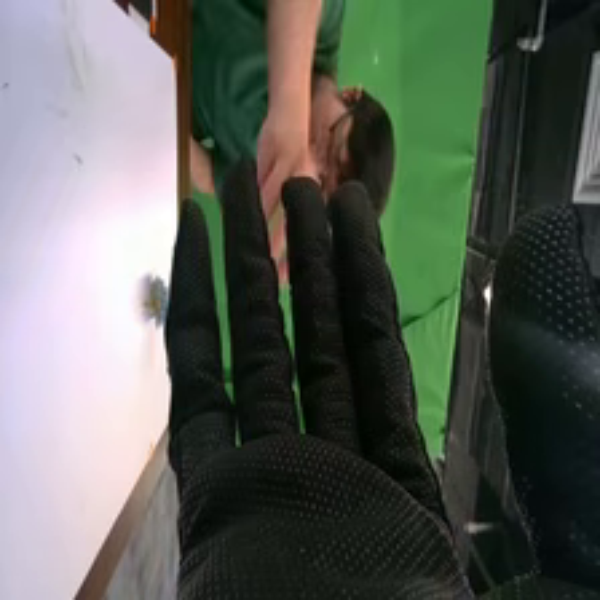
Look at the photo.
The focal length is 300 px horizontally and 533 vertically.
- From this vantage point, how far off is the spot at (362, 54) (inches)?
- It's about 54.6 inches away.
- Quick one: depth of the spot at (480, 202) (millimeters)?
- It's roughly 3211 millimeters from the lens.
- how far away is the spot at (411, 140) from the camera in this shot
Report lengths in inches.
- That's 61.7 inches.
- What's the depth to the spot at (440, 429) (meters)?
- 1.657 meters.
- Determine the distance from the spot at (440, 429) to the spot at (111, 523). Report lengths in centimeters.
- roughly 167.3 centimeters
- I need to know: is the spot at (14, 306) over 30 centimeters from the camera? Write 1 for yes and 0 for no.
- 0
